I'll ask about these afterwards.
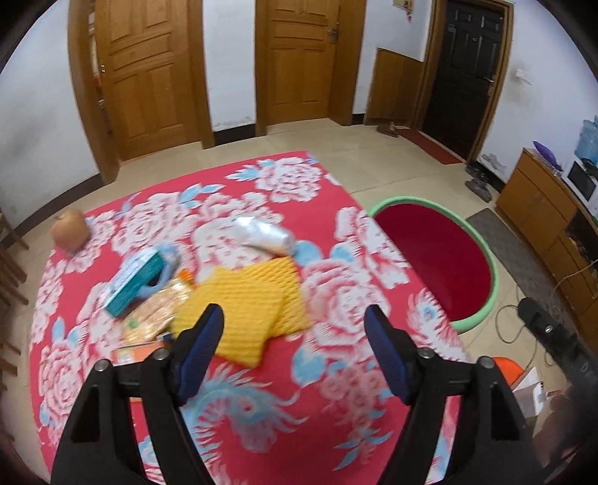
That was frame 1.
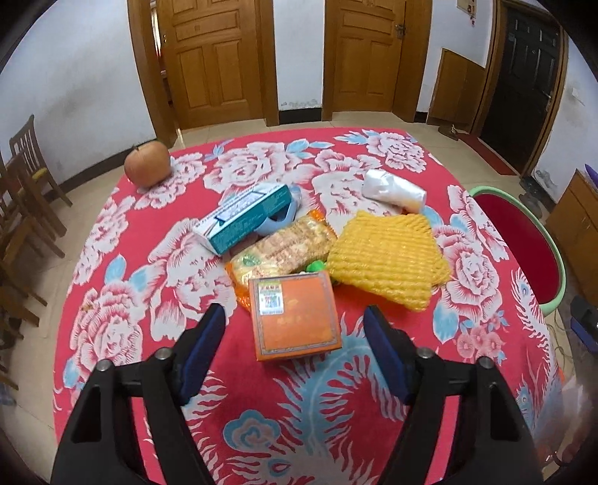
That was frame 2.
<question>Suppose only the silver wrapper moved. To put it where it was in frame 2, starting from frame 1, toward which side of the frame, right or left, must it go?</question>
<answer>Right.</answer>
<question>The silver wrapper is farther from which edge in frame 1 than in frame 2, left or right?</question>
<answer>Right.</answer>
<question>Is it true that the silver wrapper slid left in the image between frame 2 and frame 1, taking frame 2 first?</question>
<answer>Yes.</answer>
